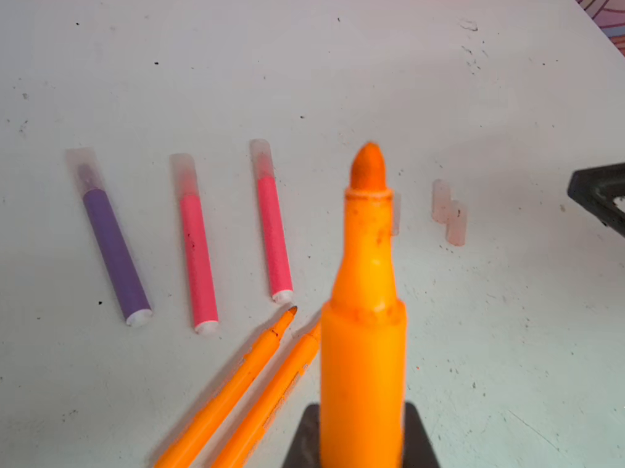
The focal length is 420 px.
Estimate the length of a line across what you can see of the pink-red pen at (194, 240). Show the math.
Physical size ≈ 14.1 cm
Edge pixels: (182, 154), (207, 332)
Size in pixels = √((207 − 182)² + (332 − 154)²) = 180 px
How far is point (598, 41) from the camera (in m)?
0.654
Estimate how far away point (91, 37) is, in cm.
37.7
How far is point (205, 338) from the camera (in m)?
0.278
